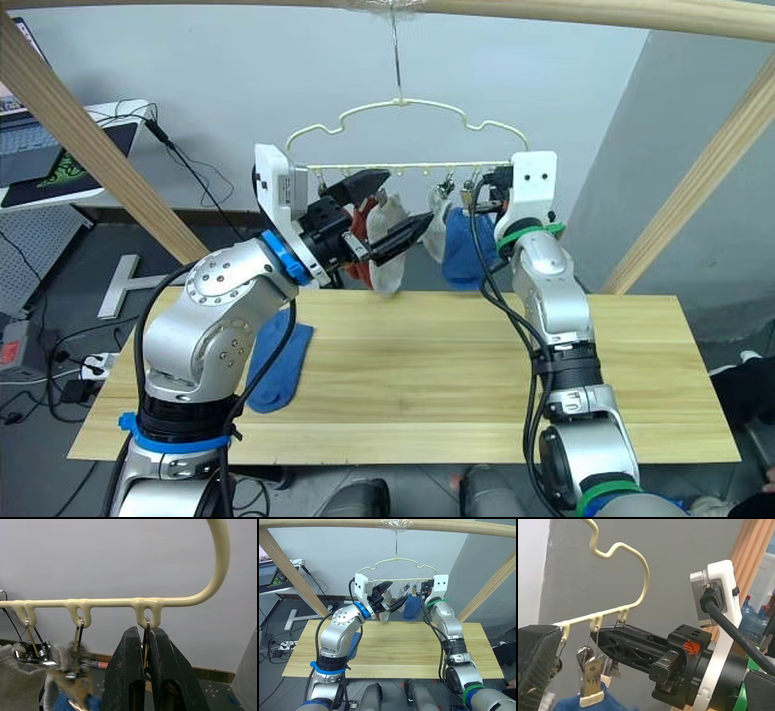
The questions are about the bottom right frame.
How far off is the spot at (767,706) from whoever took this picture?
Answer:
That's 9.0 cm.
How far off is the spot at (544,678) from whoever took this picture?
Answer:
That's 8.4 cm.
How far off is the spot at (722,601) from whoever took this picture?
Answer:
That's 20.8 cm.
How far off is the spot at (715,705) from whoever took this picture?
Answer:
That's 22.3 cm.
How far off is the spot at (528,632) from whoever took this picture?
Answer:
That's 8.5 cm.
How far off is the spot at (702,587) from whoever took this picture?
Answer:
That's 21.1 cm.
